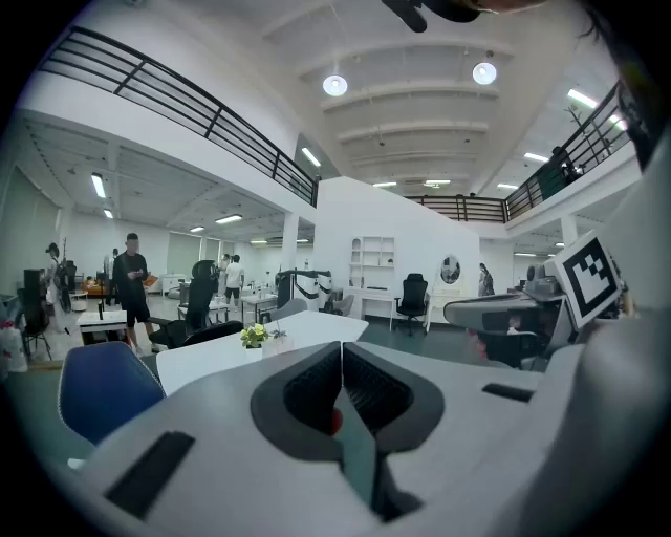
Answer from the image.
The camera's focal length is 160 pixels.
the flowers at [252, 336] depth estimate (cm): 54.7
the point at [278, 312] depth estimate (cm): 165.6
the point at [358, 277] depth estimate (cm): 346.1
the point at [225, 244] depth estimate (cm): 512.0
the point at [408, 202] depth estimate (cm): 322.8
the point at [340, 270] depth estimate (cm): 363.6
